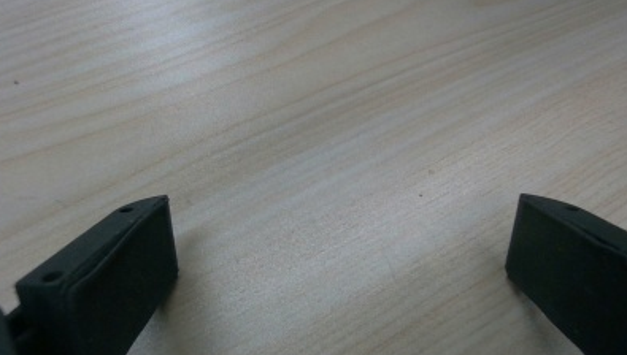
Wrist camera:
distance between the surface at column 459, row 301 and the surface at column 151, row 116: 12 cm
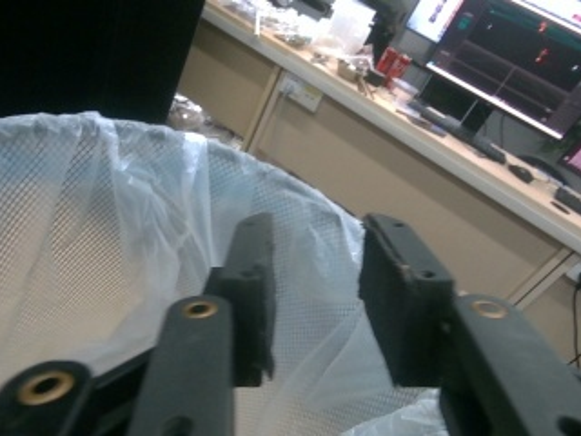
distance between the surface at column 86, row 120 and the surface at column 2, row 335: 14 cm
